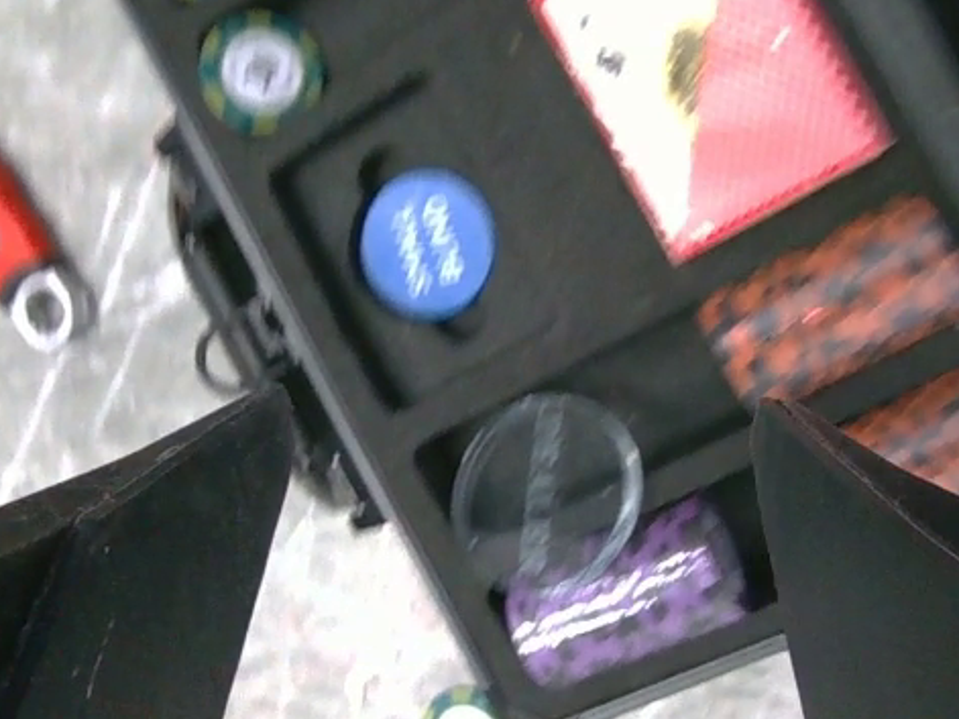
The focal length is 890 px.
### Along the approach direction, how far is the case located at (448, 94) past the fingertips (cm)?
Roughly 14.5 centimeters ahead of the tips.

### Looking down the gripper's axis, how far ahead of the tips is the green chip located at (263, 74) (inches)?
That'd be 6.6 inches.

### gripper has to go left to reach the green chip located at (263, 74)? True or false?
True

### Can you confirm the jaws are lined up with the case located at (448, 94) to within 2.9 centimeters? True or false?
False

